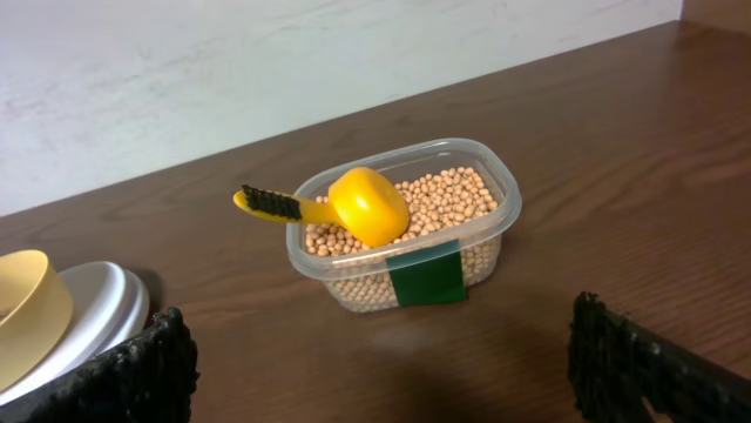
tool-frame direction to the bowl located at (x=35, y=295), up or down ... down
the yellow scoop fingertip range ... 17 cm
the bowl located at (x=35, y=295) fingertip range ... 29 cm
